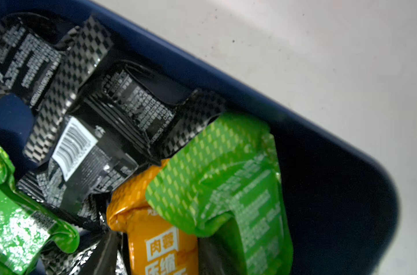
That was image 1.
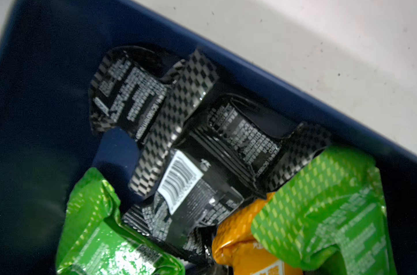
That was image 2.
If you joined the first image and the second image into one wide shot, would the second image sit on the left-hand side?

yes

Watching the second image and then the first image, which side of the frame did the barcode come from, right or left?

right

